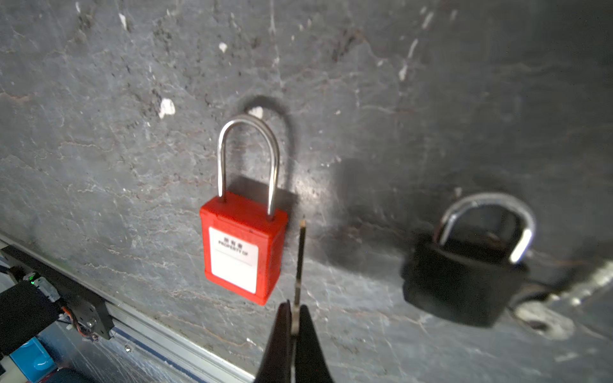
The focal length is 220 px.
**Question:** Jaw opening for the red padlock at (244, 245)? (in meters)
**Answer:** I'd estimate 0.039 meters.

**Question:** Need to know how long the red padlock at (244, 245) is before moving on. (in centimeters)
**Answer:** About 8.3 centimeters, I think.

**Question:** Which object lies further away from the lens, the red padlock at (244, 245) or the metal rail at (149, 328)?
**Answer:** The metal rail, it's more distant.

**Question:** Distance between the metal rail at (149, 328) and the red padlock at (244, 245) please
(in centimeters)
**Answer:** 22.7 centimeters

